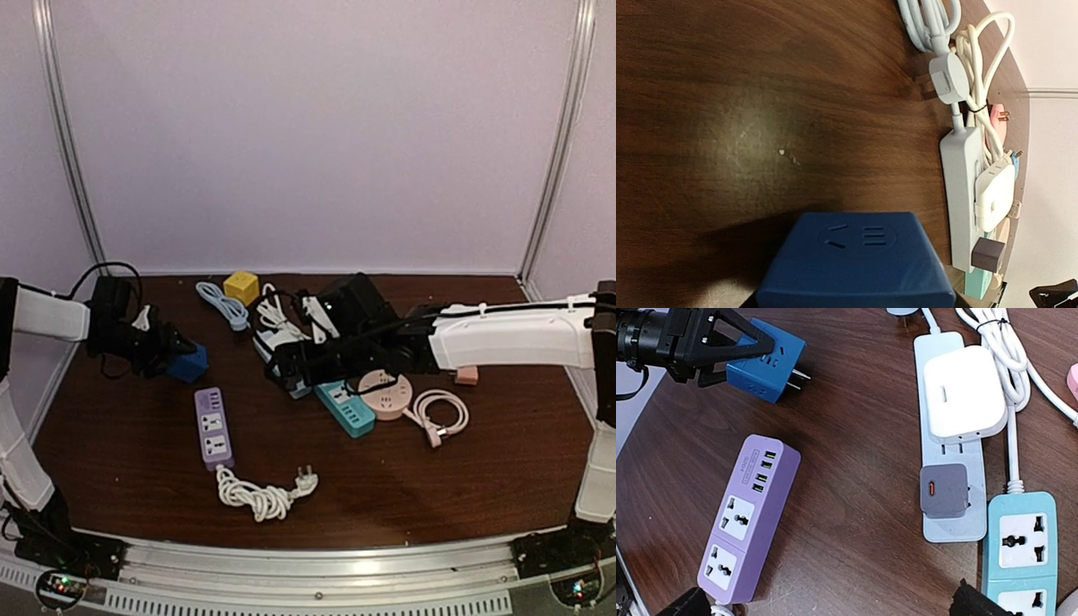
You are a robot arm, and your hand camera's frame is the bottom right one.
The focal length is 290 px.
What lateral offset do the fingertips have to make up to be aligned with the dark grey adapter seen at (944, 490)?
=> 2.6 inches to the right
What lateral offset do the fingertips have to make up to be aligned with the purple power strip seen at (747, 516)?
=> 2.8 inches to the left
What lateral offset do the fingertips have to make up to be aligned with the pale grey-blue strip seen at (948, 451)?
=> 3.3 inches to the right
What lateral offset do the fingertips have to make up to be aligned with the white adapter seen at (964, 391)?
=> 3.6 inches to the right
What lateral offset do the fingertips have to make up to be aligned with the plug seen at (780, 360)?
=> 1.8 inches to the left
